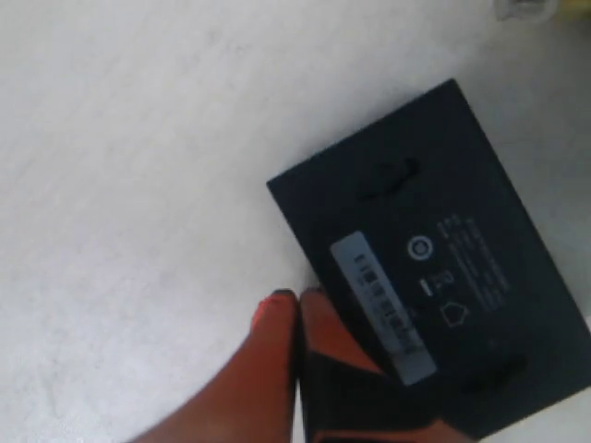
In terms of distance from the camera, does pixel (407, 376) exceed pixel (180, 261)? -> no
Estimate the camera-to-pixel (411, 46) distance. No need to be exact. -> 13 centimeters
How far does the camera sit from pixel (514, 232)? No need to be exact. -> 11 centimeters
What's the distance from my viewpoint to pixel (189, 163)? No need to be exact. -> 14 centimeters
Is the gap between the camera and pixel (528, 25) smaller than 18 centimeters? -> yes
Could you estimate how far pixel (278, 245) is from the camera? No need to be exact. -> 14 centimeters
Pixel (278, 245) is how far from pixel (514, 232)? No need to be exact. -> 6 centimeters
